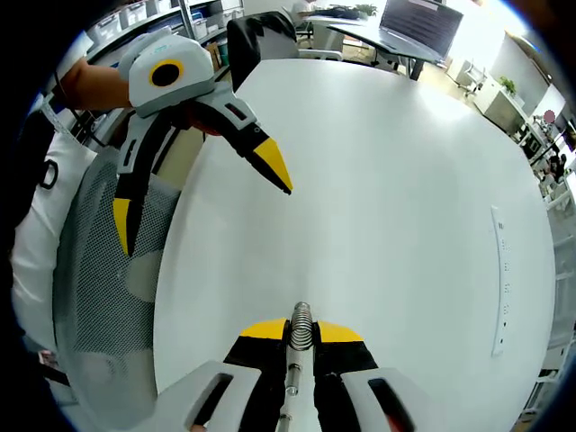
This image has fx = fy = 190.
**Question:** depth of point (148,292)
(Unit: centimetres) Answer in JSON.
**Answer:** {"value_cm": 22.2}

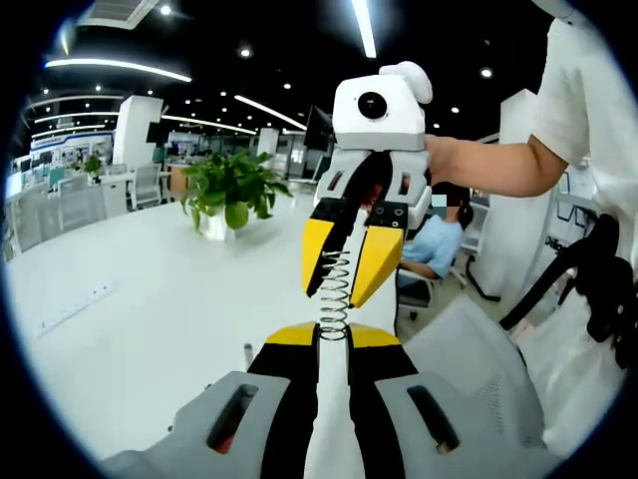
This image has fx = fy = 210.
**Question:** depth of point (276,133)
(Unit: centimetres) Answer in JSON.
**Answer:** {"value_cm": 533.2}

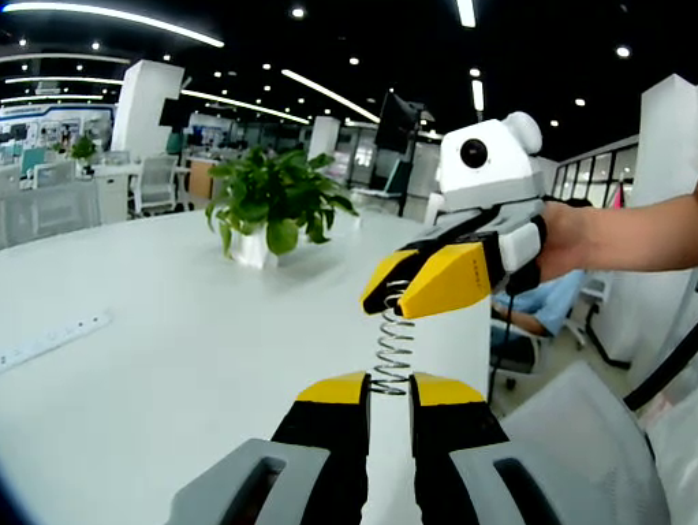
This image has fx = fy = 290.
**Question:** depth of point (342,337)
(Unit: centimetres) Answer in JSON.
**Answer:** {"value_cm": 49.4}

